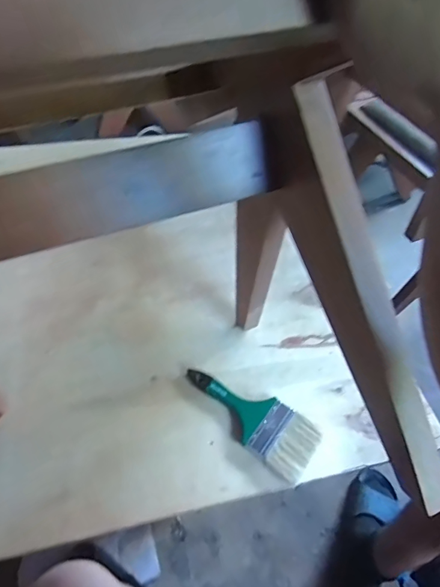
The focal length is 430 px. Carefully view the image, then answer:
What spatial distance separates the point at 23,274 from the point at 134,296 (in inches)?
10.65

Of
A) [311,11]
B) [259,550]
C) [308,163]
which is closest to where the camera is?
[311,11]

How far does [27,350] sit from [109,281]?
22.8cm

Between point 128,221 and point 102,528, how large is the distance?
43.4 cm

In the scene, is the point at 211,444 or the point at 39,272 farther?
the point at 39,272

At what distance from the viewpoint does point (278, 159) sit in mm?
457

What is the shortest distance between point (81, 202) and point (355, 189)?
0.265 metres

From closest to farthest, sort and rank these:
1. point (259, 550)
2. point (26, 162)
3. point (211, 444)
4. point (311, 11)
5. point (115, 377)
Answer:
point (311, 11), point (211, 444), point (115, 377), point (259, 550), point (26, 162)

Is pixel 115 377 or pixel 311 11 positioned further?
pixel 115 377

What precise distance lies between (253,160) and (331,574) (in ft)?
2.748

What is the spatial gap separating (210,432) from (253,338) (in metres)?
0.196

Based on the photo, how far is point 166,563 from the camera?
903 millimetres

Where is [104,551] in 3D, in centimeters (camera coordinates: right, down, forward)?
(-24.3, 54.3, 90.1)

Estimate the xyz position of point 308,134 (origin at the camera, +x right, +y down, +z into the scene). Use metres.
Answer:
(0.081, -0.147, 0.395)

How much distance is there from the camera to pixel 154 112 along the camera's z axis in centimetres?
171.0

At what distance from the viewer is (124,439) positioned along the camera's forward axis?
678mm

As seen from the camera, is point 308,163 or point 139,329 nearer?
point 308,163

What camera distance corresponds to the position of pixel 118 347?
2.570 feet

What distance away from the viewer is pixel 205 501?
625 mm

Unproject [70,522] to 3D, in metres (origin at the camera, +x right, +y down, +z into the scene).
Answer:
(-0.209, 0.321, 0.597)

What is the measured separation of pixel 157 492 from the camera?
2.071 feet

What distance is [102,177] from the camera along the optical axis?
41.6 centimetres

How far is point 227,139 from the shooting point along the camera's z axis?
1.450 feet
